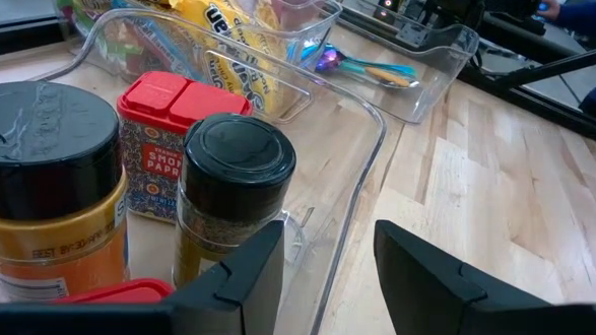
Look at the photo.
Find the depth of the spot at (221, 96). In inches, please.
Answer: Approximately 7.6 in.
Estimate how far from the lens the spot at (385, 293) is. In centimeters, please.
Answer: About 9.5 cm from the camera.
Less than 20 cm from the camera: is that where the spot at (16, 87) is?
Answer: Yes.
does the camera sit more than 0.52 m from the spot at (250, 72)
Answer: No.
